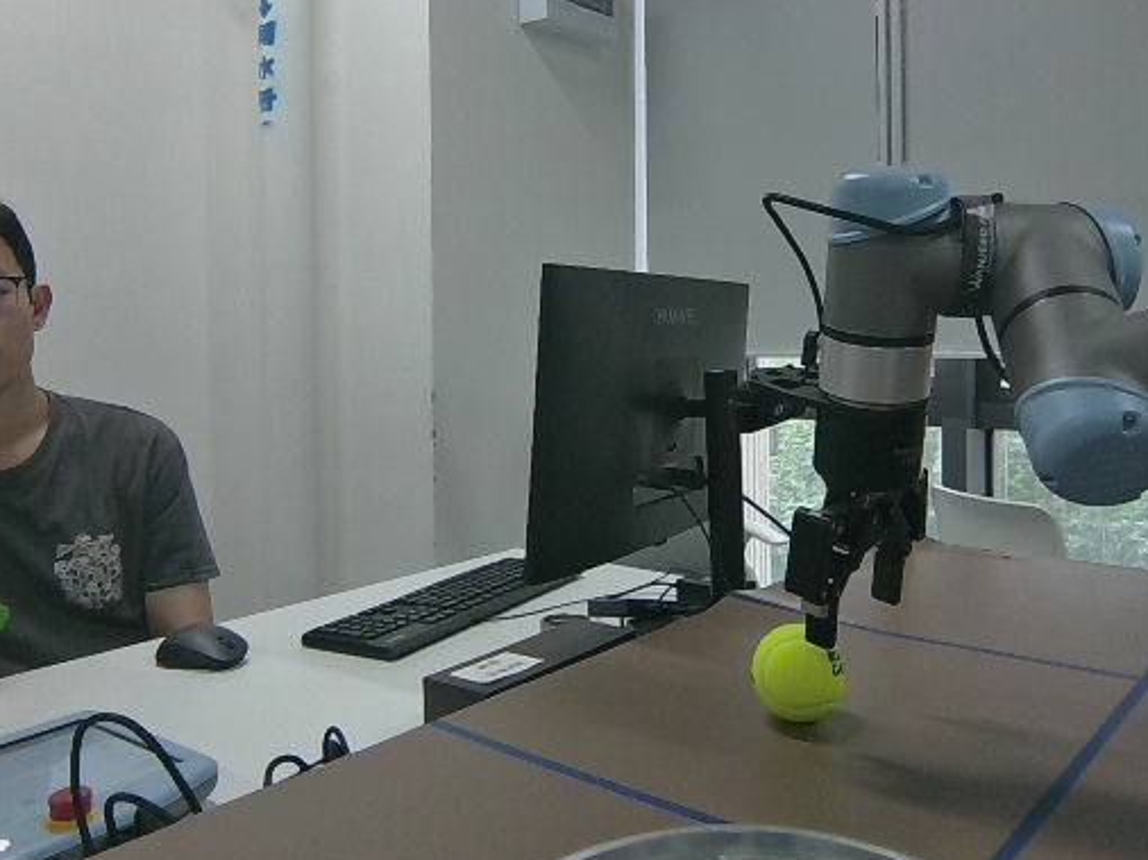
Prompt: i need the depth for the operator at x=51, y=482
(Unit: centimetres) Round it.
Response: 128 centimetres.

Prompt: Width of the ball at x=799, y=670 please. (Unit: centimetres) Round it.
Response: I'd put it at 7 centimetres.

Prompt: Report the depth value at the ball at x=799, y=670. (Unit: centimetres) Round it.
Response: Maybe 73 centimetres.

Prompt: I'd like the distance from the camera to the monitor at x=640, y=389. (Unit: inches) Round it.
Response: That's 47 inches.

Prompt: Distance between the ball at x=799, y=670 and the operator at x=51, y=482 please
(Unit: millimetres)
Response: Close to 998 millimetres.

